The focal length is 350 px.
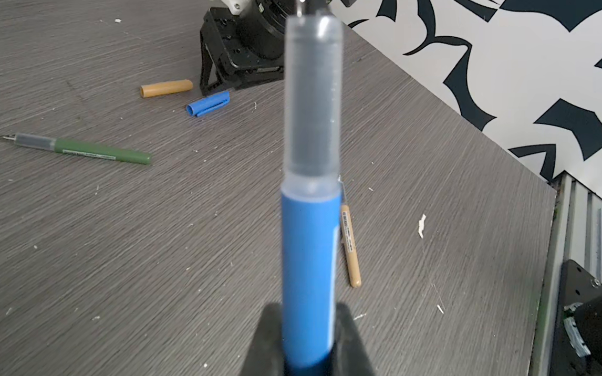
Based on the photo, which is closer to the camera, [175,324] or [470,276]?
[175,324]

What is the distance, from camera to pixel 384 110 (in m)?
0.54

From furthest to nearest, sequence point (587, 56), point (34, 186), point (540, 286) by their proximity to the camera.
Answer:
point (587, 56) → point (540, 286) → point (34, 186)

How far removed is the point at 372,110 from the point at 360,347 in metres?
0.49

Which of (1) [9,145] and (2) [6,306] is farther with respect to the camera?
(1) [9,145]

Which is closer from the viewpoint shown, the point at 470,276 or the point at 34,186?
the point at 34,186

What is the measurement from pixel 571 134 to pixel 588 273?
0.23m

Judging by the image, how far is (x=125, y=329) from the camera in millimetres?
272

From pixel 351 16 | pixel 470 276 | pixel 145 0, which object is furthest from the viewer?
pixel 351 16

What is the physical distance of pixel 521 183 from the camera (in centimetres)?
56.3

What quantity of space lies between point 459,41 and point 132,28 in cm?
55.0

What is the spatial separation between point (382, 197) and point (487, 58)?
37.0cm

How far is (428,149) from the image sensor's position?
1.718 feet

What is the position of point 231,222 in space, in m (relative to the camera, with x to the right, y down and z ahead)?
(-0.065, 0.028, 0.346)

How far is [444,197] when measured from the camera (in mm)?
478

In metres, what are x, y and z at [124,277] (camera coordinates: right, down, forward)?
(-0.137, 0.062, 0.288)

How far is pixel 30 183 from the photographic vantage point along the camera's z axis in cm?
29.7

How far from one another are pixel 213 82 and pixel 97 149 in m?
0.14

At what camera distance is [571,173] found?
0.62m

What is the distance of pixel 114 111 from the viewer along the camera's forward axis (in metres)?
0.36

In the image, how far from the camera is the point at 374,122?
0.52 meters

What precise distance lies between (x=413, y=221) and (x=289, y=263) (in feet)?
1.29

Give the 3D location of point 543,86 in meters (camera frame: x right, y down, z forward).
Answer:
(0.412, -0.162, 0.576)
